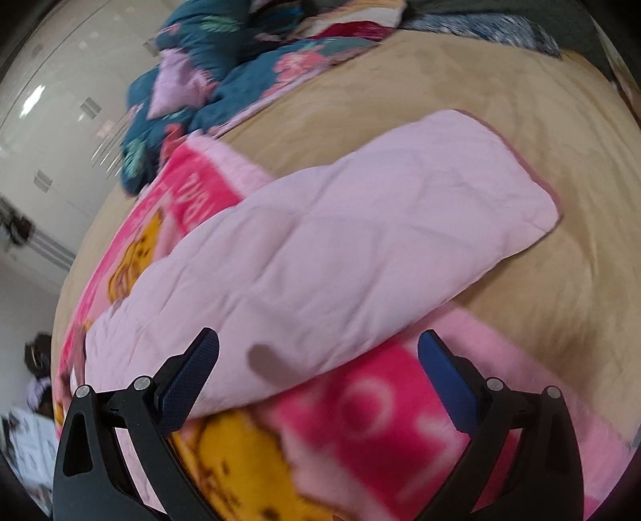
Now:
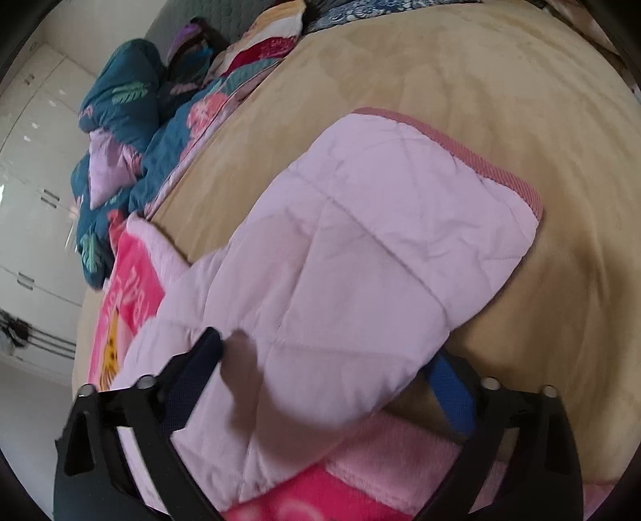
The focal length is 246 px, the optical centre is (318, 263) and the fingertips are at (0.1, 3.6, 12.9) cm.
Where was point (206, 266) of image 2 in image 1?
[318, 172]
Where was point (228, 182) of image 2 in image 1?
[325, 125]
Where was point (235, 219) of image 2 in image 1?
[338, 151]
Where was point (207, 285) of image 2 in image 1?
[323, 184]
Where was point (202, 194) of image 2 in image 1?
[291, 128]
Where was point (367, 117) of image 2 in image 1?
[465, 116]
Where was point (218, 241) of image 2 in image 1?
[316, 163]
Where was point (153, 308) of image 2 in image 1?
[222, 206]
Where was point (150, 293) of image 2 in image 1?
[218, 195]
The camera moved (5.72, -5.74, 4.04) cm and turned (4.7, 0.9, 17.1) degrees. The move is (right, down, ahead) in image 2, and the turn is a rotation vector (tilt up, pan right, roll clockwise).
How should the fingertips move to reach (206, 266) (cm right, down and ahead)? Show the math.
Same point in image 1: (318, 172)
Lens distortion: too large to triangulate
Depth by eye ≈ 16.2 cm
Right of the camera ≈ -7.9 cm
Down from the camera ≈ 0.2 cm
From the fingertips = (right, down, depth) - fingertips = (-7.9, 0.2, 16.2) - (0.1, 3.6, 12.9) = (-8.0, -3.4, 3.3) cm
Between the fingers? no
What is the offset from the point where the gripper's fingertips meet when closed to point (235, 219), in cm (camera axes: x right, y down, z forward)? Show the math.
Same point in image 1: (338, 151)
Lens distortion: small
With the camera's turn undone = (338, 151) rotated by (-4.7, -0.9, -17.1) degrees = (304, 174)
Parallax in x = 304 - 235 = 69 px
Pixels from centre = 304 - 318 = -14 px
Depth = (focal length · move right - pixels from centre · move ahead) / parallax = (246 · 5.72 - (-14) · 4.04) / 69 = (1407.12 - (-56.56)) / 69 = 1463.68 / 69 = 21.2 cm
Right of the camera ≈ -7.5 cm
Down from the camera ≈ -4.0 cm
From the fingertips = (right, down, depth) - fingertips = (-7.5, -4.0, 21.2) - (0.1, 3.6, 12.9) = (-7.6, -7.6, 8.3) cm
Between the fingers? no
